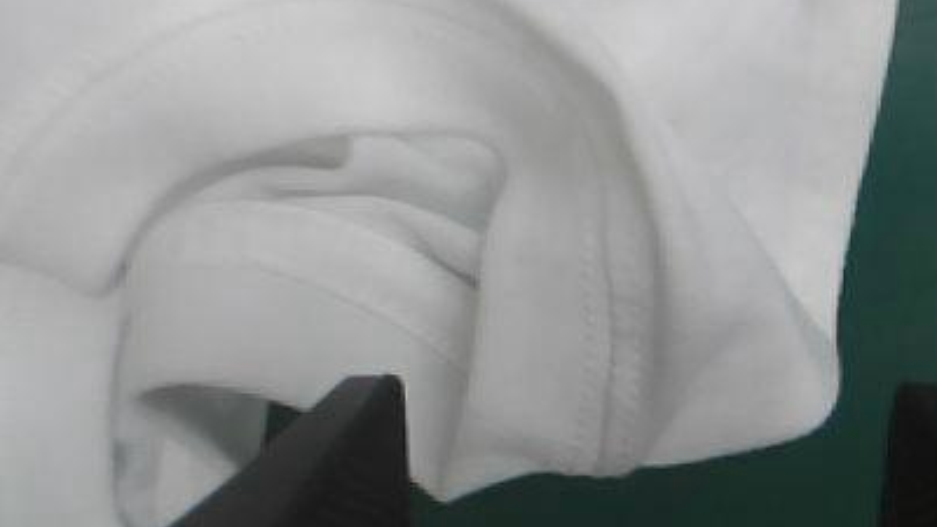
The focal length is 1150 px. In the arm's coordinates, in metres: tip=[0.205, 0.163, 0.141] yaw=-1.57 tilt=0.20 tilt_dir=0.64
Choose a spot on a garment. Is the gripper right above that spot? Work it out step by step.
Garment: pixel (378, 12)
Spot straight below the gripper: (673, 345)
Offset right in the image ~ -0.044 m
Offset up in the image ~ 0.043 m
Image right, in the arm's axes = (cos(yaw), sin(yaw)) = (cos(-1.57), sin(-1.57)) = (0.001, -1.000)
Image up, in the arm's axes = (-sin(yaw), cos(yaw)) = (1.000, 0.001)
Move = offset right * image right + offset up * image up = -0.044 * (0.001, -1.000) + 0.043 * (1.000, 0.001) = (0.043, 0.044) m
Target = tip + move = (0.205, 0.163) + (0.043, 0.044) = (0.248, 0.207) m
Length of the move = sqrt(0.043**2 + 0.044**2) = 0.062 m
Lined up (within 0.02 m)? 0.062 >= 0.02, so no
